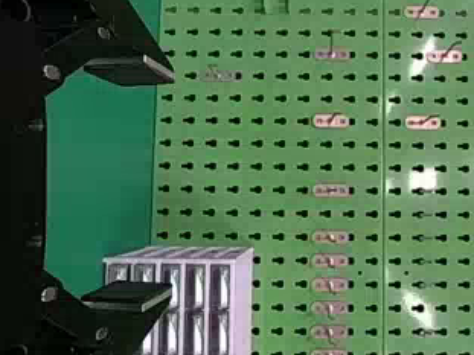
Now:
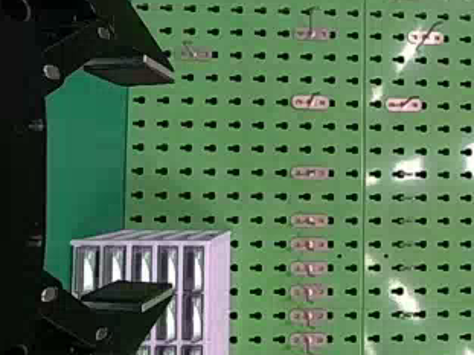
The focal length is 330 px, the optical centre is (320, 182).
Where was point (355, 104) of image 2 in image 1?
[375, 122]
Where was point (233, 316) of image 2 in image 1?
[255, 331]
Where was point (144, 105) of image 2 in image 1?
[170, 125]
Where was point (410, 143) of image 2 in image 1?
[430, 161]
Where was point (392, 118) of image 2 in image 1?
[411, 136]
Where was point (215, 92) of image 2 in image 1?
[238, 111]
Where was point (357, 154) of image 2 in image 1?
[377, 172]
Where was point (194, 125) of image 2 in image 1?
[218, 144]
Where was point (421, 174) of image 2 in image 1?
[441, 191]
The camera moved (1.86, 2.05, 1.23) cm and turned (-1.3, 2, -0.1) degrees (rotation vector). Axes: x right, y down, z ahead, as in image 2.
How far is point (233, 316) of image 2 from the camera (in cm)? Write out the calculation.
Match in image 1: (255, 331)
Lens distortion: small
Without the rotation = (255, 331) rotated by (1.3, -2, 0.1) degrees = (243, 323)
Parallax in x = 243 − 233 = 10 px
Pixels from centre = 243 − 320 = -77 px
Depth = (focal length × move right − pixels from centre × move ahead) ÷ parallax = (330 × 1.86 − (-77) × 1.23) ÷ 10 = (613.8 − (-94.71)) ÷ 10 = 708.51 ÷ 10 = 70.9 cm
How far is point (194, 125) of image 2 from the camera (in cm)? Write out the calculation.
Match in image 1: (218, 144)
Lens distortion: small
Without the rotation = (218, 144) rotated by (1.3, -2, 0.1) degrees = (205, 136)
Parallax in x = 205 − 194 = 11 px
Pixels from centre = 205 − 320 = -115 px
Depth = (focal length × move right − pixels from centre × move ahead) ÷ parallax = (330 × 1.86 − (-115) × 1.23) ÷ 11 = (613.8 − (-141.45)) ÷ 11 = 755.25 ÷ 11 = 68.7 cm
